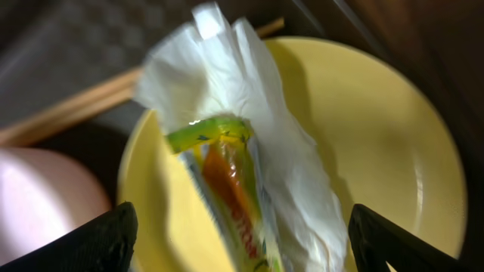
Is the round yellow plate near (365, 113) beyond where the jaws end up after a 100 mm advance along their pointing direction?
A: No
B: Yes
A
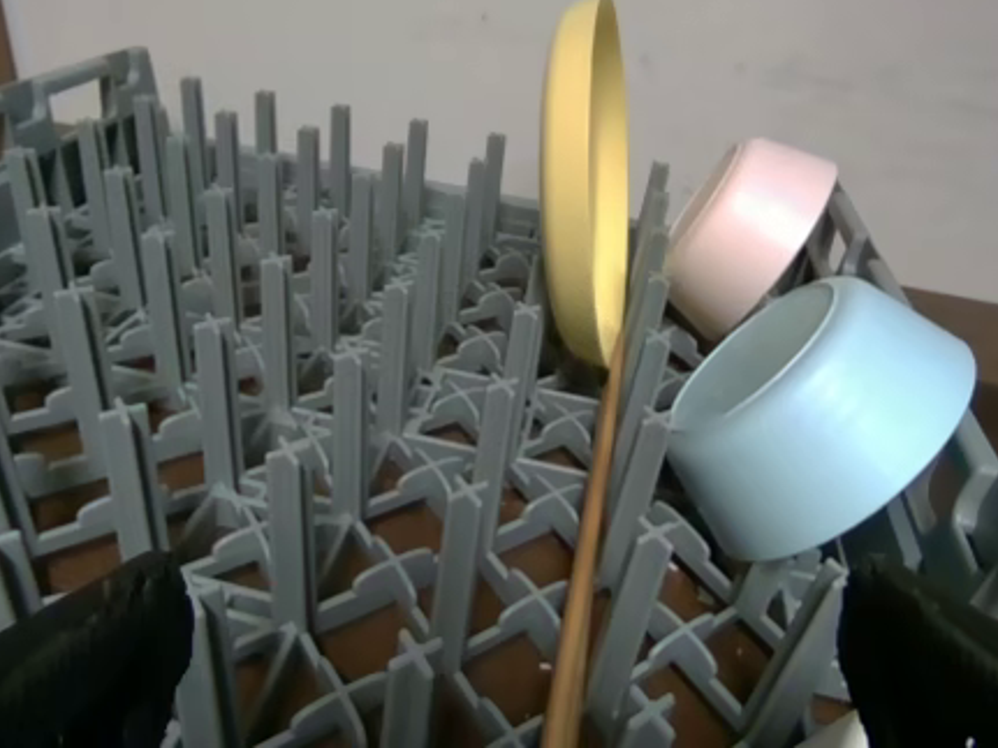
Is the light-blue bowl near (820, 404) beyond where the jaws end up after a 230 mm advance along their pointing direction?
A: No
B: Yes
A
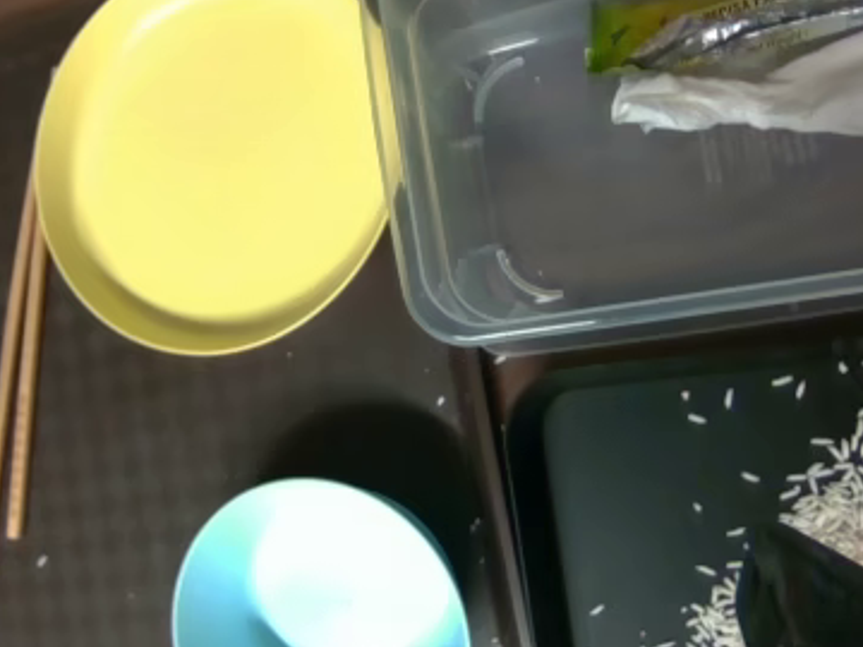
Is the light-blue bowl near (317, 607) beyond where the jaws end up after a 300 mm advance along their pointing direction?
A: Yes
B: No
B
